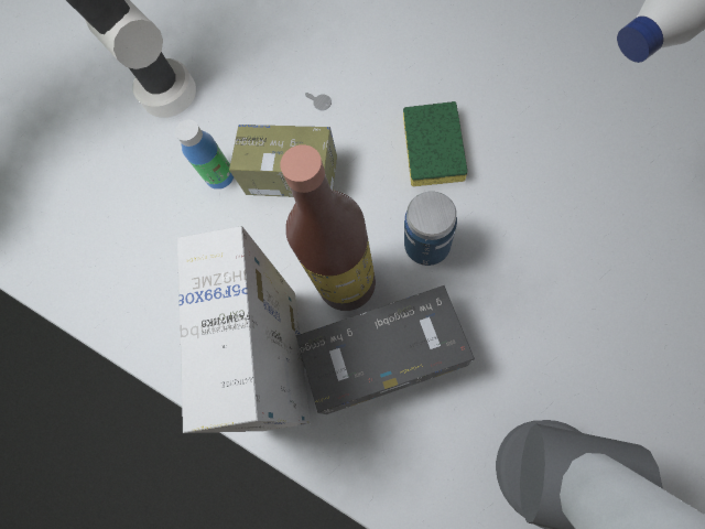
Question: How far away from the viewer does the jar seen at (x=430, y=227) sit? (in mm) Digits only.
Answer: 533

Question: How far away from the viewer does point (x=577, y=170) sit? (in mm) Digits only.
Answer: 648

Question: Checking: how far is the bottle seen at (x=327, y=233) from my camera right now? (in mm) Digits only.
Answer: 413

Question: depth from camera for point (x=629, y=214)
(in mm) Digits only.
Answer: 621

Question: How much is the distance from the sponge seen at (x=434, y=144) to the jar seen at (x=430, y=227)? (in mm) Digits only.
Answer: 173

